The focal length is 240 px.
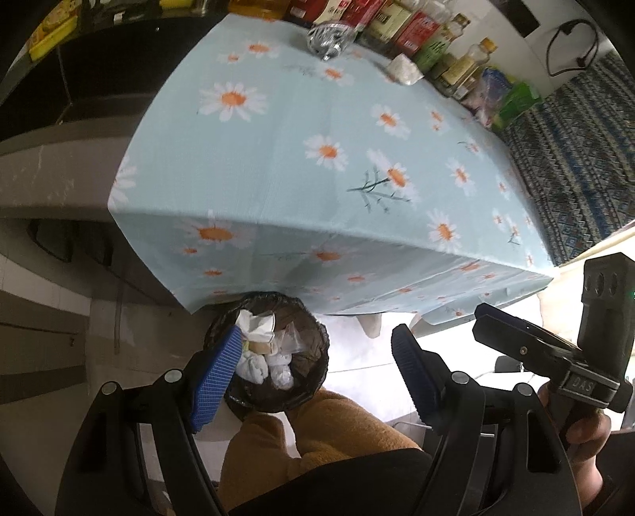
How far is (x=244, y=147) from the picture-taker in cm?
16.6

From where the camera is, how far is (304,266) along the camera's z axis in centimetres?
26.5

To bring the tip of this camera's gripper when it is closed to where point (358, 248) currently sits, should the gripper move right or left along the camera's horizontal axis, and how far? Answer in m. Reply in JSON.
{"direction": "right", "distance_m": 0.034}

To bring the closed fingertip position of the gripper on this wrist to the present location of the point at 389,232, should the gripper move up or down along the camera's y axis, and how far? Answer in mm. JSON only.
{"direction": "up", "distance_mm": 63}

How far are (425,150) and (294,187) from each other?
0.203m

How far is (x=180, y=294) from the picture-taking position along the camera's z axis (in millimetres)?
362

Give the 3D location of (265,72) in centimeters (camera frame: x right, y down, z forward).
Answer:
(-5.8, -21.2, 20.2)

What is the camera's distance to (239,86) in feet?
0.599

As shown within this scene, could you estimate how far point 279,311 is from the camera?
520 mm

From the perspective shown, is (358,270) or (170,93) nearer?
(170,93)

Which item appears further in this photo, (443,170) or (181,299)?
(181,299)

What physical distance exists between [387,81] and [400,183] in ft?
0.777

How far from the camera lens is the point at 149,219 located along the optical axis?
13.5 cm

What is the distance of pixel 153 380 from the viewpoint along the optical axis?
71.3 centimetres

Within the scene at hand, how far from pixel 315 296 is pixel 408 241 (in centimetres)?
26.0

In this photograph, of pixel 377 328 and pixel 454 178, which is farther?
pixel 377 328

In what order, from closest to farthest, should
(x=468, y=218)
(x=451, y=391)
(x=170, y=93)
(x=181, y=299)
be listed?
(x=451, y=391) → (x=170, y=93) → (x=468, y=218) → (x=181, y=299)

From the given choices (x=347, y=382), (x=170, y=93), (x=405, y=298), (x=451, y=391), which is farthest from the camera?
(x=347, y=382)

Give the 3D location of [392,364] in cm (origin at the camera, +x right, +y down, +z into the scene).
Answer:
(38.6, 51.9, 116.6)

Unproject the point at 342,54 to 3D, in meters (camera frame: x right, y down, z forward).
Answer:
(0.038, -0.337, 0.284)

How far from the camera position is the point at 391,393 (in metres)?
1.122

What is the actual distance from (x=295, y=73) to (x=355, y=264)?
23.4cm

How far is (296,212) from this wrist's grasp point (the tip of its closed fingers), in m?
0.082

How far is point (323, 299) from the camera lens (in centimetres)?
46.3

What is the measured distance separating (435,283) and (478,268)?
0.080 metres

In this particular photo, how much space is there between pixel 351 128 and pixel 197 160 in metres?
0.153

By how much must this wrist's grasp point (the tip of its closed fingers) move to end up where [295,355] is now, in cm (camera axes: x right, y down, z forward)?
(-5.5, 17.5, 41.5)
